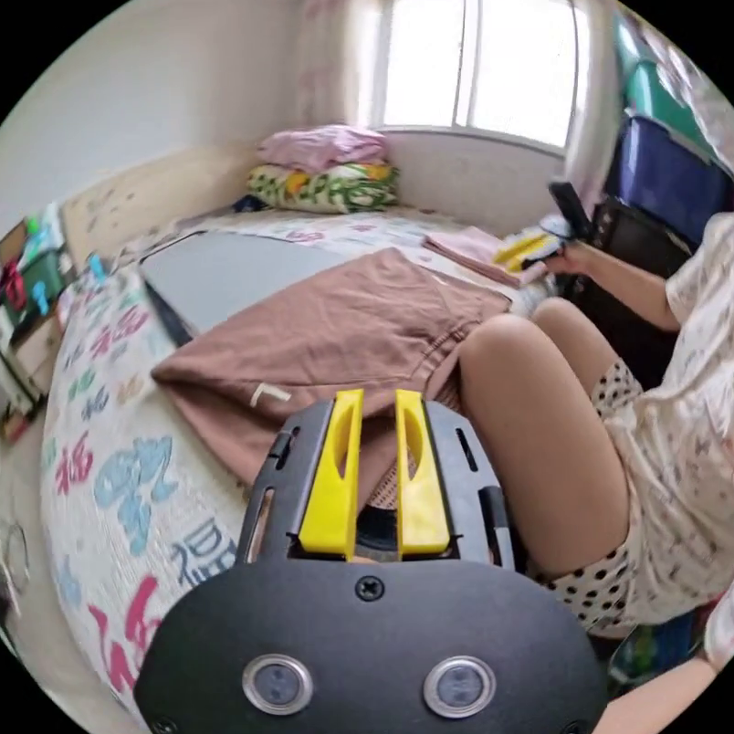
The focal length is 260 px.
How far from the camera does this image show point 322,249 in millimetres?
1054

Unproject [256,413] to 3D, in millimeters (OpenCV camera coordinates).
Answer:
(-207, 84, 452)

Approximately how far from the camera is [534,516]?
0.313 metres

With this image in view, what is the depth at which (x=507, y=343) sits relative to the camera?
0.407 m

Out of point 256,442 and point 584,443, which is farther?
point 256,442

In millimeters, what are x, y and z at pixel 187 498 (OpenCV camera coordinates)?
(-308, 214, 338)

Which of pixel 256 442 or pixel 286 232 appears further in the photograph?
pixel 286 232

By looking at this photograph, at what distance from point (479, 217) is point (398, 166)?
0.934m

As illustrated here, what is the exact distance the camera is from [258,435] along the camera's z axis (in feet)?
1.364

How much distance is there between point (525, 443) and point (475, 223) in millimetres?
2217

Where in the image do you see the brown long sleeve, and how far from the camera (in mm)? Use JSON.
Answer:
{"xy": [346, 324], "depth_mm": 628}

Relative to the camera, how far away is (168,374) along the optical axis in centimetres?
49.7

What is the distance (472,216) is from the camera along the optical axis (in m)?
1.951

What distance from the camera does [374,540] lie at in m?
0.316

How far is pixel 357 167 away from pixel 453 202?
2.912 ft

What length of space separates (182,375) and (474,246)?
129.5 cm

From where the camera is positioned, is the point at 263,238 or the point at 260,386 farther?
the point at 263,238

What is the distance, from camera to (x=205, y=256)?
46.50 inches
